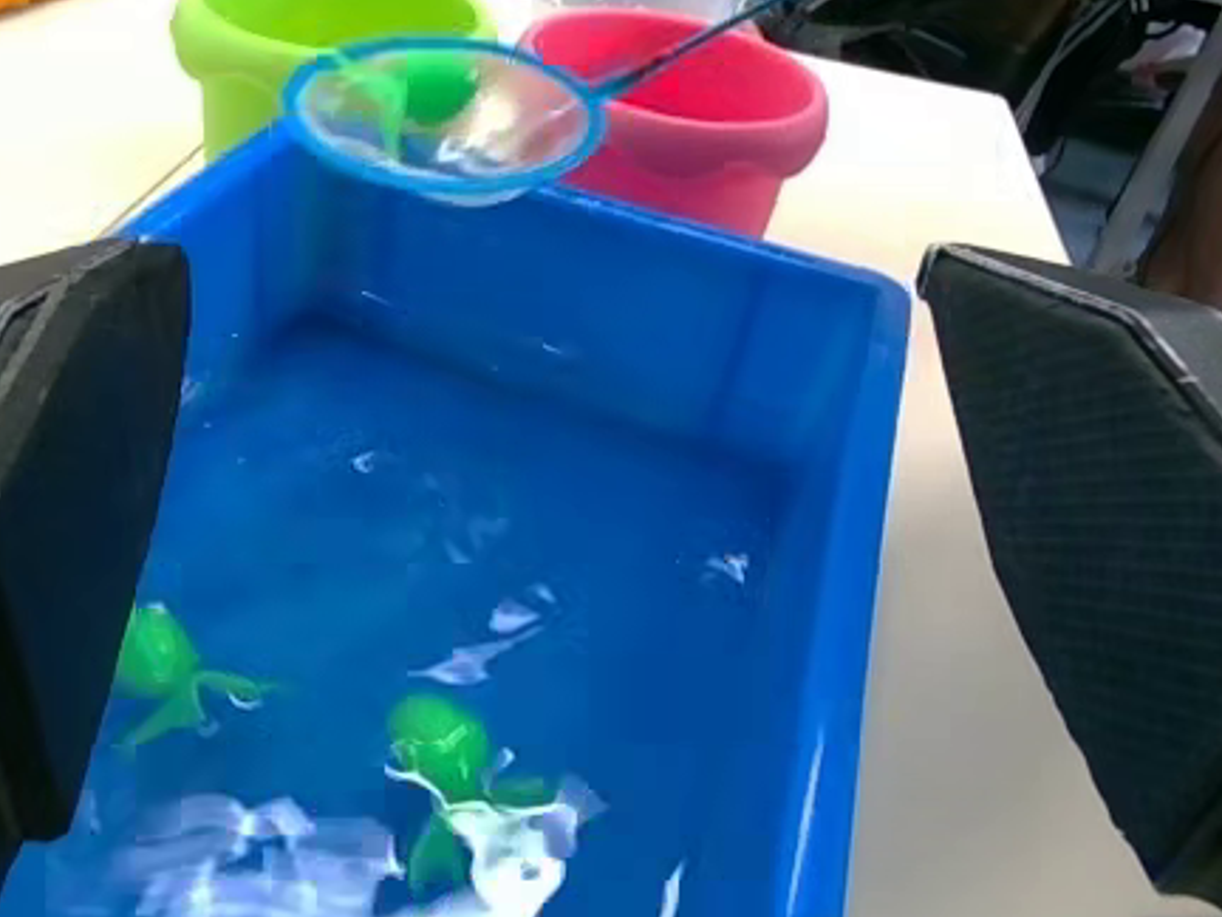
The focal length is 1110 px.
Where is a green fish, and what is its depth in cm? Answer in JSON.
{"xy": [162, 663], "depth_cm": 24.2}
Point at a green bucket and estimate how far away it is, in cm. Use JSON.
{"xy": [363, 4], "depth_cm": 45.7}
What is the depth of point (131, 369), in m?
0.080
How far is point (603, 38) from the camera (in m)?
0.450
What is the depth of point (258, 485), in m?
0.309
